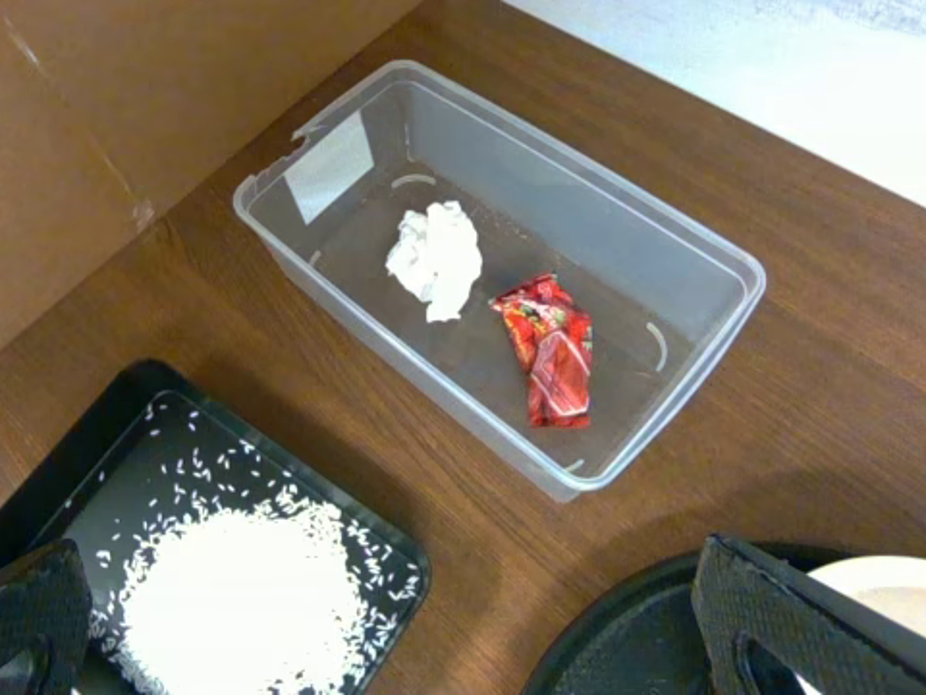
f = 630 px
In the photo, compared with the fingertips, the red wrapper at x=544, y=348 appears higher.
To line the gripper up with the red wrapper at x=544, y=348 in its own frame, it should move 10.1 centimeters to the right and 11.9 centimeters down.
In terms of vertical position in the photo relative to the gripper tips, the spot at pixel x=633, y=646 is further down.
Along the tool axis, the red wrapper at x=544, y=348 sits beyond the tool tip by 32.2 centimeters.
